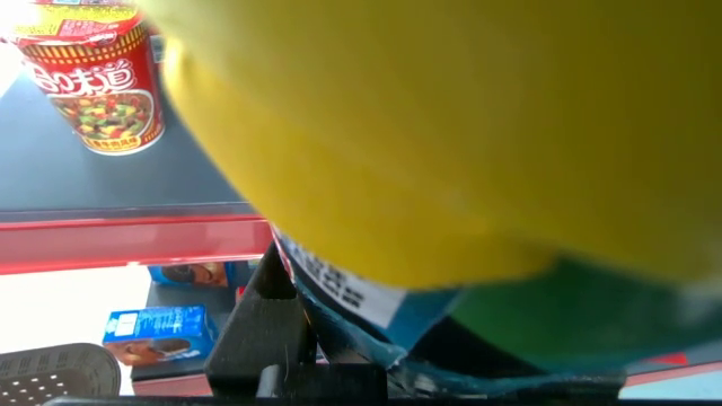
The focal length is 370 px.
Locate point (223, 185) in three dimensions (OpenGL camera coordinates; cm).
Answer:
(-10.9, 1.8, -29.6)

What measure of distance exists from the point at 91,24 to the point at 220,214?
0.148 meters

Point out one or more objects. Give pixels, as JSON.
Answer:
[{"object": "yellow-topped package", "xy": [451, 135]}]

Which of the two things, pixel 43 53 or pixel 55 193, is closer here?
pixel 43 53

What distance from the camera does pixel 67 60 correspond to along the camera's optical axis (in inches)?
9.06

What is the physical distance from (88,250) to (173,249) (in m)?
0.060

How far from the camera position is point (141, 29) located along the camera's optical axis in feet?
0.828

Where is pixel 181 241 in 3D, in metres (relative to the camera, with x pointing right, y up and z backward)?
(-0.137, -0.026, -0.281)

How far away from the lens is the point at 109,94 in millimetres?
261

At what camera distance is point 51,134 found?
11.99 inches

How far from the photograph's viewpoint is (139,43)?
0.837 feet

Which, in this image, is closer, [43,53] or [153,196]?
[43,53]

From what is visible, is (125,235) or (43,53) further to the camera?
(125,235)

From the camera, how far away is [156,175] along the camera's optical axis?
0.964 ft

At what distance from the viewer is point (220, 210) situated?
0.917 feet

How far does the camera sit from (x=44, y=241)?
26.4cm

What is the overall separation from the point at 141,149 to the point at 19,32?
0.353 feet

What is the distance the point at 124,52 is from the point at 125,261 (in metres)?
0.152
